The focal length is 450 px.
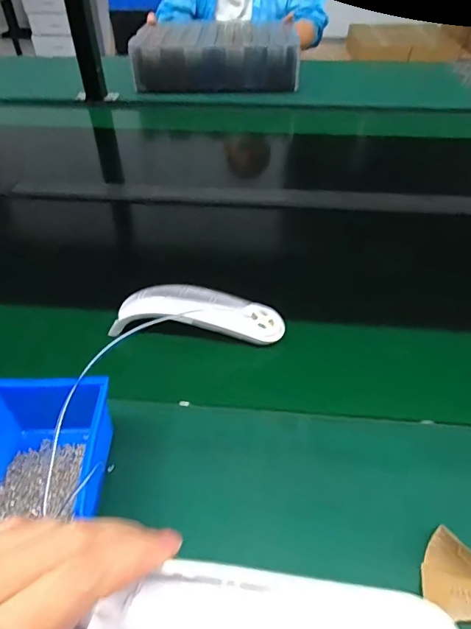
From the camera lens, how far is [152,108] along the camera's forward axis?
110.1cm

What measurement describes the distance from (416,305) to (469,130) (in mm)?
437

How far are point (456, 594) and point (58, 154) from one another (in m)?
1.194

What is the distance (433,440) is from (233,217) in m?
0.906

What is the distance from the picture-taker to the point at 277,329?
0.513m

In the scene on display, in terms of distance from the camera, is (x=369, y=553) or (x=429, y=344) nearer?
(x=369, y=553)

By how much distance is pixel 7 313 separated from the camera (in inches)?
22.53

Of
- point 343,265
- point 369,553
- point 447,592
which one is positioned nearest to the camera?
point 447,592

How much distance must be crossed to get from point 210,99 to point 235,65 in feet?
0.306

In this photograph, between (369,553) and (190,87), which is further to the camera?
(190,87)

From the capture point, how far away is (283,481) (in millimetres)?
418

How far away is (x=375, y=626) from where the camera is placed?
159 mm

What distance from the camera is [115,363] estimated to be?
0.481 metres

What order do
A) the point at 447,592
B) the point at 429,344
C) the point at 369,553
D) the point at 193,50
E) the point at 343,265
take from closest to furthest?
the point at 447,592, the point at 369,553, the point at 429,344, the point at 193,50, the point at 343,265

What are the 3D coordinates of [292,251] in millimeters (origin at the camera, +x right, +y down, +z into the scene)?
(154, -170, 1223)

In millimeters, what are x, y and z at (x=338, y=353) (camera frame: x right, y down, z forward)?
(127, 48, 554)

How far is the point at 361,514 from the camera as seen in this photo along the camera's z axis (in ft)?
1.365

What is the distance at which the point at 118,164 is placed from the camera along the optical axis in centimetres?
117.1

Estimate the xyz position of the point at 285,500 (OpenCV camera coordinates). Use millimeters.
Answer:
(45, 170, 414)

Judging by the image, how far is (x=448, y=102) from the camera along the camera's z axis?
1053mm

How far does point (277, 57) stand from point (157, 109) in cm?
30.8

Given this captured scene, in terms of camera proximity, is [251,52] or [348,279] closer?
[251,52]

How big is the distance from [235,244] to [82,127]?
0.488 m
